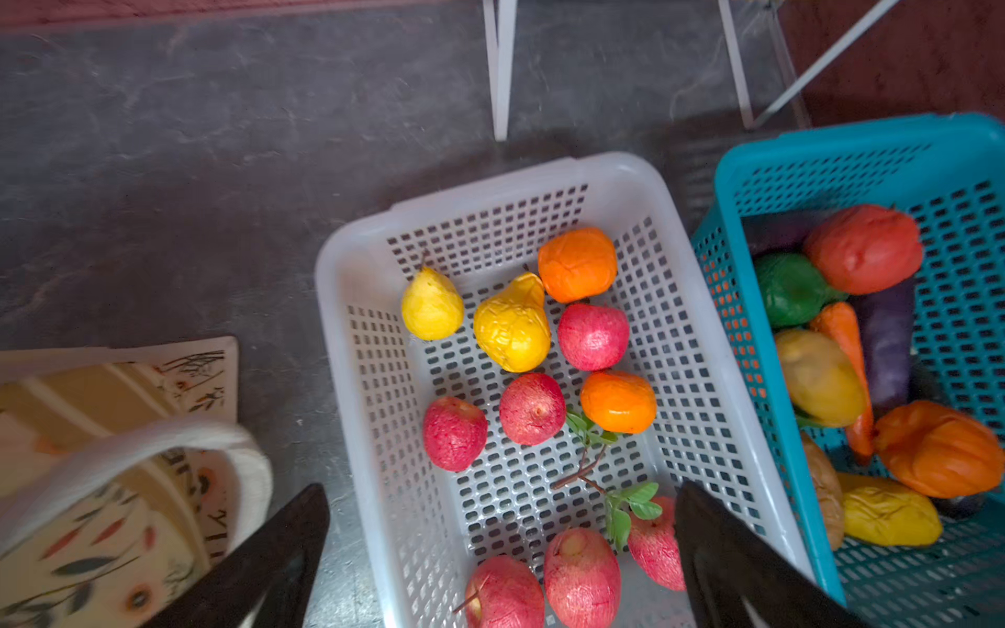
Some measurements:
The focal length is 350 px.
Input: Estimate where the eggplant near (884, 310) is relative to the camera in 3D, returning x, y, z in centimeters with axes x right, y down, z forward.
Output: (35.9, 0.5, 32.6)
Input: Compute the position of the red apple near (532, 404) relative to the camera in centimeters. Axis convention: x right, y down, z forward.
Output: (2.8, 7.4, 28.3)
